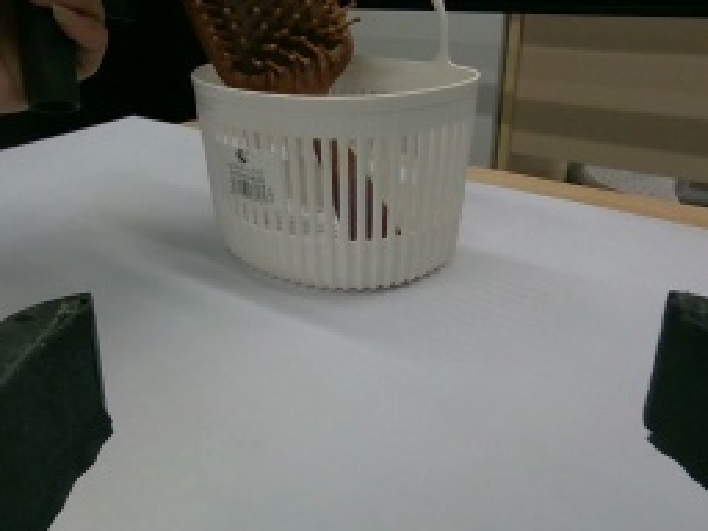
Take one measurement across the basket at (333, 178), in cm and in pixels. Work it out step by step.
Physical size ≈ 13.9 cm
Opposite edges: (206, 154), (475, 103)
Size in pixels = sqrt((475 - 206)^2 + (154 - 103)^2) = 274 px
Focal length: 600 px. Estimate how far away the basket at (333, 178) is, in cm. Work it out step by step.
Distance = focal length * physical size / size in pixels = 600 * 13.9 / 274 = 30.4 cm
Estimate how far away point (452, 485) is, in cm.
19.8
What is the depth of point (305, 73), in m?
0.316
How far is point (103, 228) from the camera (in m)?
0.400
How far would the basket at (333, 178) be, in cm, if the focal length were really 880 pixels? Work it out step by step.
Distance = focal length * physical size / size in pixels = 880 * 13.9 / 274 = 44.6 cm
